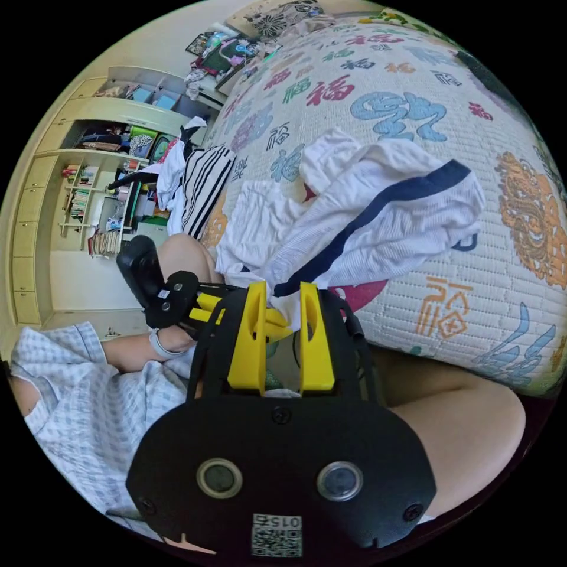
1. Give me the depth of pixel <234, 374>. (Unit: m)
Around 0.062 meters.
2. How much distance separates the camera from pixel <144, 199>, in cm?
Around 164.9 centimeters.
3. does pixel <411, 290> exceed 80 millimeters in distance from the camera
Yes.
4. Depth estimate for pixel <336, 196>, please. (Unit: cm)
Around 15.8 centimeters.
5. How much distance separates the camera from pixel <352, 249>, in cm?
Around 17.0 centimeters.
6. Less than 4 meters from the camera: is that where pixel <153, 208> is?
Yes.
